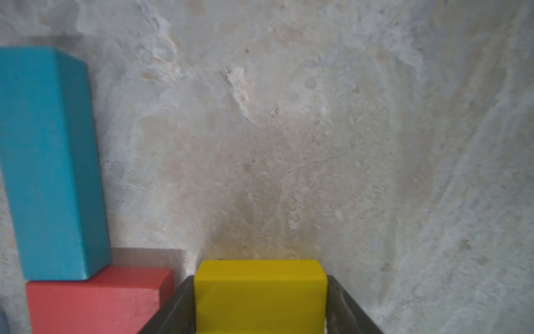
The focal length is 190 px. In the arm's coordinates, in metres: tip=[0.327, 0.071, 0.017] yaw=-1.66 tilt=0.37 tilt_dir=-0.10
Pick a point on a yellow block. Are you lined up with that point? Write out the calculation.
Yellow block: pixel (254, 296)
Going straight down, the gripper lands at: (259, 284)
Error right in the picture ≈ -0.002 m
Error up in the picture ≈ 0.004 m
Picture right, in the arm's axes = (cos(yaw), sin(yaw)) = (cos(-1.66), sin(-1.66)) = (-0.089, -0.996)
Picture up, in the arm's axes = (-sin(yaw), cos(yaw)) = (0.996, -0.089)
Move = error right · picture right + error up · picture up = -0.002 · (-0.089, -0.996) + 0.004 · (0.996, -0.089) = (0.004, 0.002) m
Target = tip + move = (0.327, 0.071) + (0.004, 0.002) = (0.331, 0.073) m
Distance to move = √(0.004² + 0.002²) = 0.004 m
Lined up (within 0.02 m)? 0.004 < 0.02, so yes
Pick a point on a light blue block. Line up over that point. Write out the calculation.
Light blue block: pixel (49, 157)
Going straight down, the gripper lands at: (259, 284)
Error right in the picture ≈ -0.088 m
Error up in the picture ≈ 0.059 m
Picture right, in the arm's axes = (cos(yaw), sin(yaw)) = (cos(-1.66), sin(-1.66)) = (-0.089, -0.996)
Picture up, in the arm's axes = (-sin(yaw), cos(yaw)) = (0.996, -0.089)
Move = error right · picture right + error up · picture up = -0.088 · (-0.089, -0.996) + 0.059 · (0.996, -0.089) = (0.067, 0.082) m
Target = tip + move = (0.327, 0.071) + (0.067, 0.082) = (0.394, 0.153) m
Distance to move = √(0.067² + 0.082²) = 0.106 m
Lined up before the move (within 0.02 m)? 0.106 ≥ 0.02, so no
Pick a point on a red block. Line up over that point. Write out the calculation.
Red block: pixel (112, 303)
Going straight down, the gripper lands at: (259, 284)
Error right in the picture ≈ -0.068 m
Error up in the picture ≈ -0.003 m
Picture right, in the arm's axes = (cos(yaw), sin(yaw)) = (cos(-1.66), sin(-1.66)) = (-0.089, -0.996)
Picture up, in the arm's axes = (-sin(yaw), cos(yaw)) = (0.996, -0.089)
Move = error right · picture right + error up · picture up = -0.068 · (-0.089, -0.996) + (-0.003) · (0.996, -0.089) = (0.003, 0.068) m
Target = tip + move = (0.327, 0.071) + (0.003, 0.068) = (0.330, 0.139) m
Distance to move = √(0.003² + 0.068²) = 0.068 m
Lined up before the move (within 0.02 m)? 0.068 ≥ 0.02, so no
